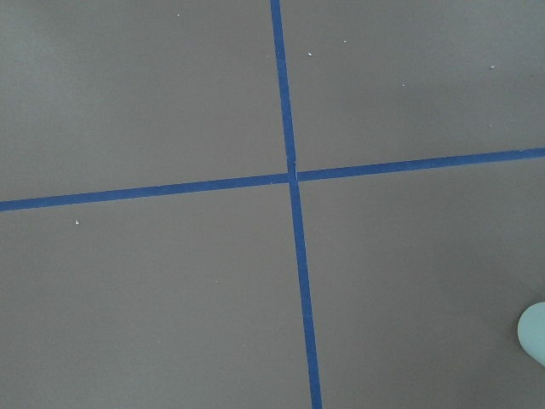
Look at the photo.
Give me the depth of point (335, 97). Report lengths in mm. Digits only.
409
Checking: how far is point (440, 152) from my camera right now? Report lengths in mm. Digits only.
403
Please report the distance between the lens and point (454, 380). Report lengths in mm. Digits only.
385
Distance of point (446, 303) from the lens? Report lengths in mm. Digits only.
391
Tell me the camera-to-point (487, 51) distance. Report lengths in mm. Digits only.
411
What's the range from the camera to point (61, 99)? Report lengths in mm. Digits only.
414
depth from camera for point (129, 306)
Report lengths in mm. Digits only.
395
